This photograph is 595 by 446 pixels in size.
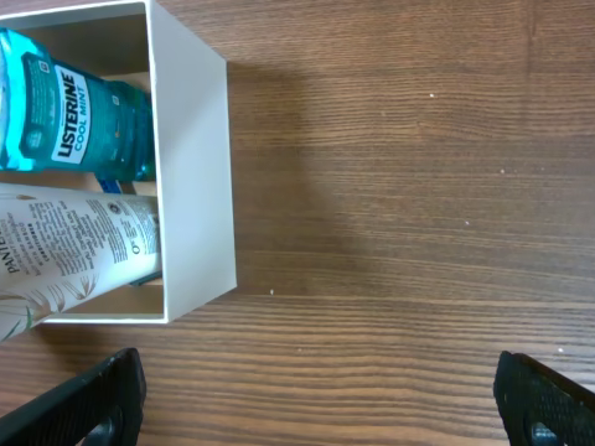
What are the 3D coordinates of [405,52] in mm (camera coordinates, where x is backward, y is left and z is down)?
(-294, -81, -127)

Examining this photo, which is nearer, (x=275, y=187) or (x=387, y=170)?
(x=387, y=170)

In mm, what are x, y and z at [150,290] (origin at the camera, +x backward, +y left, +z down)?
(-335, 118, 55)

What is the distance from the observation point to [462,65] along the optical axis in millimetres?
284

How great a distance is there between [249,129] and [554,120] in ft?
0.747

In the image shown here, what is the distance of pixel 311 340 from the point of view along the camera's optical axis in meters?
0.323

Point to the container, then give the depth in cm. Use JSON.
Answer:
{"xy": [191, 175], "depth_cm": 26.5}

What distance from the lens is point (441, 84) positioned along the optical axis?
289mm

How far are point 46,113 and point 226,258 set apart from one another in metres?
0.148

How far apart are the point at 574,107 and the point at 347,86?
163mm

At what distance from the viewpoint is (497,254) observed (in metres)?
0.285

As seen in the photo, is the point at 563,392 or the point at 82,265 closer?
the point at 563,392

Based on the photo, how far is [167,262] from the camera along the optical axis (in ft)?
0.774

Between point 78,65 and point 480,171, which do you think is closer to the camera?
point 480,171

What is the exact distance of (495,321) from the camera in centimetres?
28.8

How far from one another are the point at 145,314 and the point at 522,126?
285mm

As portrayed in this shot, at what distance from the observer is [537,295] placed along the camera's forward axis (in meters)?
0.279

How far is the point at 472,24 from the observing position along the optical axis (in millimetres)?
281
